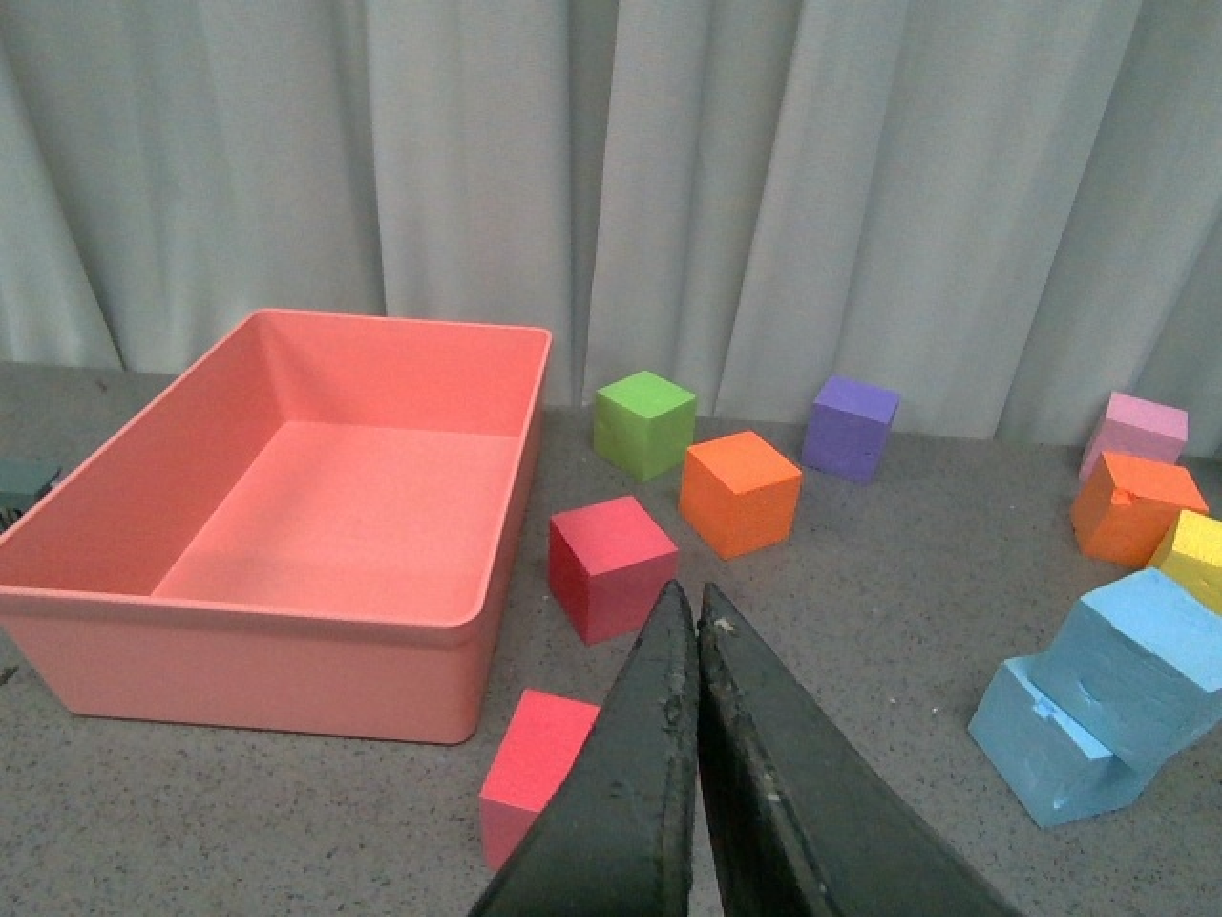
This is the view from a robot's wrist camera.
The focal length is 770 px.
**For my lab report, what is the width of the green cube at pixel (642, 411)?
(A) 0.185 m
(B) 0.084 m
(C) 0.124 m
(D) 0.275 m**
(B)

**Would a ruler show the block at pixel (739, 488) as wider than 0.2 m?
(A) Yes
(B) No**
(B)

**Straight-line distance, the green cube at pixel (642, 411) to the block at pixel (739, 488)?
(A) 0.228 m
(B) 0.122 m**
(B)

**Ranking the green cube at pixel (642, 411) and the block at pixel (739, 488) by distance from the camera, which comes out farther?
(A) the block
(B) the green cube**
(B)

